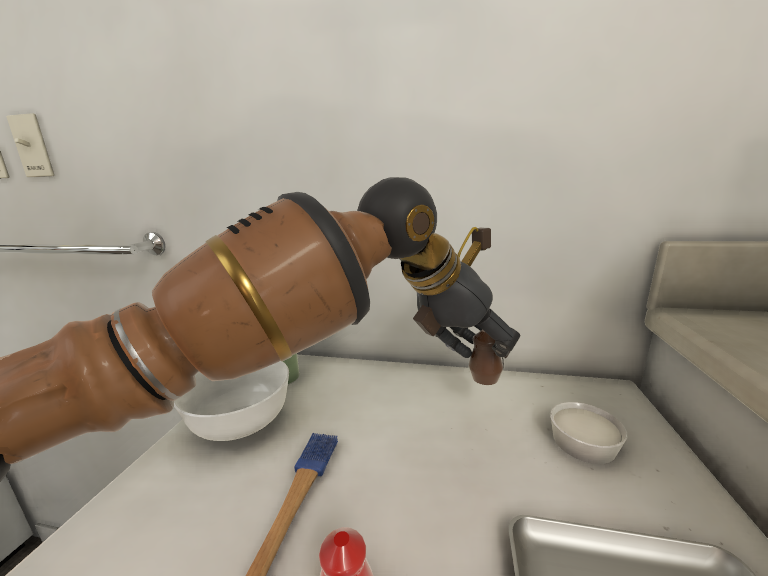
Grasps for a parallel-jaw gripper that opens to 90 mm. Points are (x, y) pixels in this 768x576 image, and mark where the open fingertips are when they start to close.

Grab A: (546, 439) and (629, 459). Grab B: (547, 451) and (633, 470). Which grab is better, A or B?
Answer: A

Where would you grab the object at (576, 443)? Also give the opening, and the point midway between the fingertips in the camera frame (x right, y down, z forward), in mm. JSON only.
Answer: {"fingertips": [[545, 433], [627, 458]], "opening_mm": 90, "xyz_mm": [254, 199, 430]}

